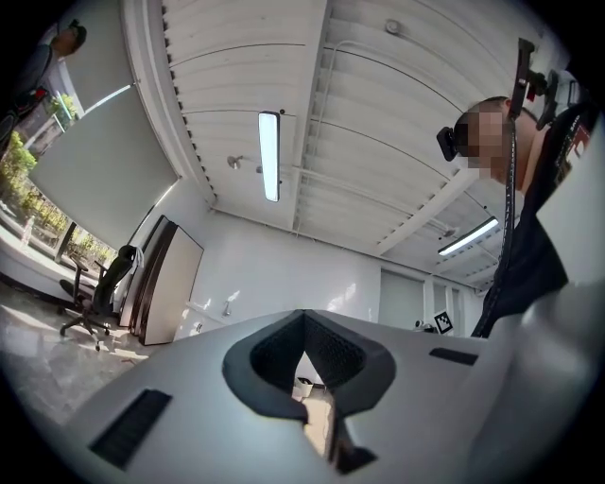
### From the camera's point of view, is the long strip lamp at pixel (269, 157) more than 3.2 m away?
No

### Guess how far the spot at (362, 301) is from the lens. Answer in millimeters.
2631

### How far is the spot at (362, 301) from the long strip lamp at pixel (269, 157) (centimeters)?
289.5

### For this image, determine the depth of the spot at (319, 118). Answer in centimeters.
123.3

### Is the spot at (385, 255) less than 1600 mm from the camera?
No

